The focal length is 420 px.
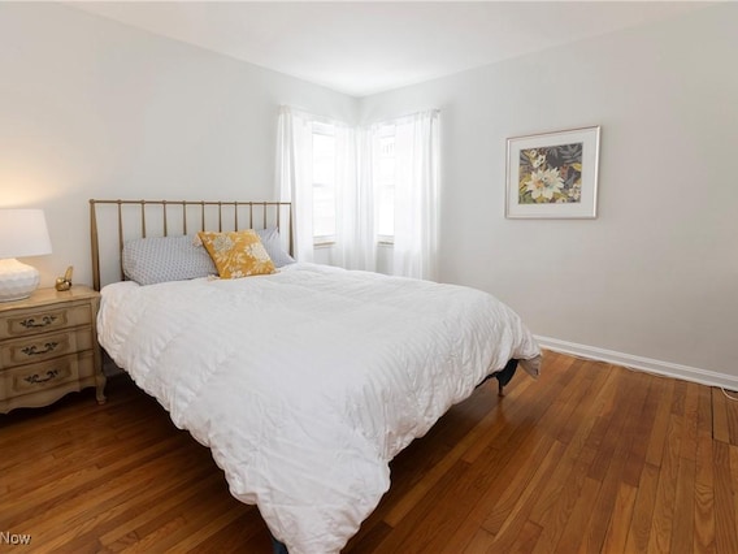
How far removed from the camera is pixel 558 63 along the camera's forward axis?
3196mm

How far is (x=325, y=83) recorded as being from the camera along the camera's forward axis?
4.08m

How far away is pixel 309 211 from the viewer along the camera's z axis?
4.07m

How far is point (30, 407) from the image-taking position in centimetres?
232

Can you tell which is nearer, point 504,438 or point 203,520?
point 203,520

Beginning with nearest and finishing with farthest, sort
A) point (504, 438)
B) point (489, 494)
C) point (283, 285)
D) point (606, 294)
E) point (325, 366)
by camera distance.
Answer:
point (325, 366) → point (489, 494) → point (504, 438) → point (283, 285) → point (606, 294)

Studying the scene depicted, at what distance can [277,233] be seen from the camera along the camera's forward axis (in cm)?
356

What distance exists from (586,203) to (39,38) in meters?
3.77

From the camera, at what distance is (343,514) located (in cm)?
118

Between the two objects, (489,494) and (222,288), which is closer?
(489,494)

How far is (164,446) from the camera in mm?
2078

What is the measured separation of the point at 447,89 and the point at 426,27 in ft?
3.37

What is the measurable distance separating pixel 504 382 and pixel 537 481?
77 cm

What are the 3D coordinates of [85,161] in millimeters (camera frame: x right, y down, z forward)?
(-1848, -749, 2733)

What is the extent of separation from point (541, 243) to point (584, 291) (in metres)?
0.51

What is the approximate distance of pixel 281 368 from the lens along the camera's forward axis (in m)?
1.40

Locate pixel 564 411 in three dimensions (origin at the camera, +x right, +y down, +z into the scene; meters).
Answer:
(1.14, 0.79, 2.42)

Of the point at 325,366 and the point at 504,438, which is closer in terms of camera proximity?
the point at 325,366

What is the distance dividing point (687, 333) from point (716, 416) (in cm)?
67

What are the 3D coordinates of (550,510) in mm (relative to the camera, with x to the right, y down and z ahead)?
(717, 922, 1635)

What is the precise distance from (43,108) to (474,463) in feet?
10.4

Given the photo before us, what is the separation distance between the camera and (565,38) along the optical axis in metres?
3.06

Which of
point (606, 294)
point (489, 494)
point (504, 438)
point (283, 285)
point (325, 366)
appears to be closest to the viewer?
point (325, 366)
